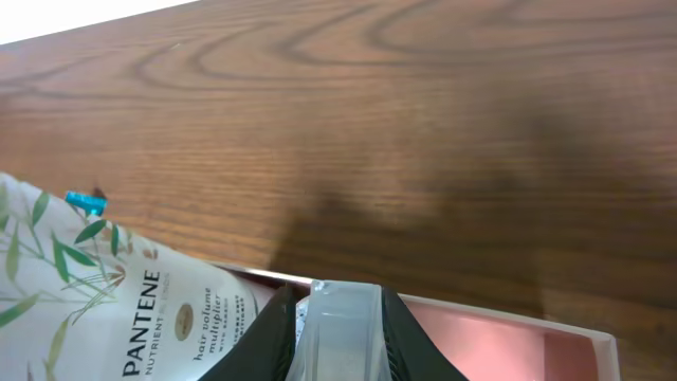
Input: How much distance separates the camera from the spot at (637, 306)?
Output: Roughly 19.0 cm from the viewpoint.
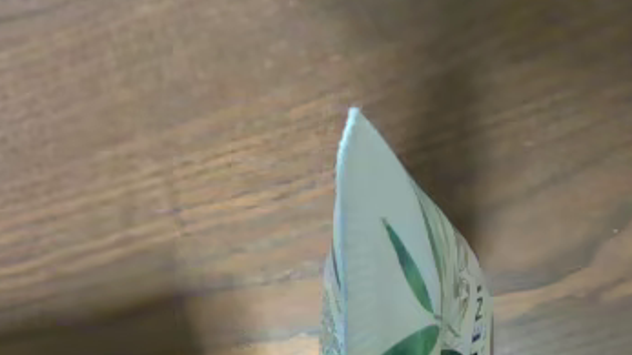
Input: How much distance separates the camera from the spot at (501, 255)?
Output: Roughly 24.3 cm from the viewpoint.
